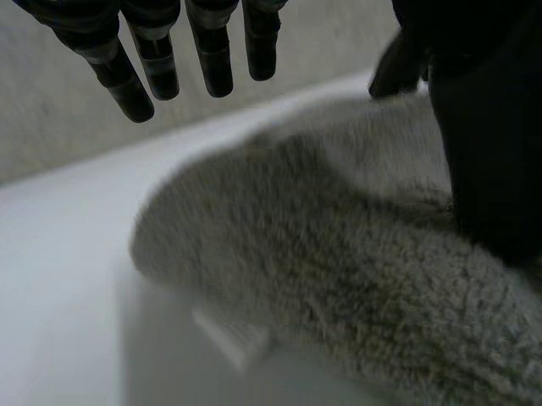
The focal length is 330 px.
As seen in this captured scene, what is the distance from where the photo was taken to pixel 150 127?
0.638 meters

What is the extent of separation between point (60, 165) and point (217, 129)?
0.930ft

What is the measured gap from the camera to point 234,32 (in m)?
0.655

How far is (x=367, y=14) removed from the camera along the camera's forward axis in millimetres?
786

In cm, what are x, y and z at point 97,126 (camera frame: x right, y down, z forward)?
(-31.4, -14.3, 59.6)

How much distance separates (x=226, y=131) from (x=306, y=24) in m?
0.324

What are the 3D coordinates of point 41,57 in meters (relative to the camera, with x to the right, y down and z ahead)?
(-0.371, -0.238, 0.530)

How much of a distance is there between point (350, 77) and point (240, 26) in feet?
0.963

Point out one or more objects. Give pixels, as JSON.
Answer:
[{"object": "towel", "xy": [323, 255]}]

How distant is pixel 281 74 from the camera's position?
729 millimetres

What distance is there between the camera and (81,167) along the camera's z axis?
22.60 inches

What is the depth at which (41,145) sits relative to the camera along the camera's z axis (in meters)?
0.565

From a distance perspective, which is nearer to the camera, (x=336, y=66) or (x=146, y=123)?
(x=146, y=123)

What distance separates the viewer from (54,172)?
0.567 m

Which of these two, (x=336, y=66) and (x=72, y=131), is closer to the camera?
(x=72, y=131)

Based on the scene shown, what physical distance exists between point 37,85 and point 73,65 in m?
0.064

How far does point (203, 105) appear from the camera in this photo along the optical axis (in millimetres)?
672
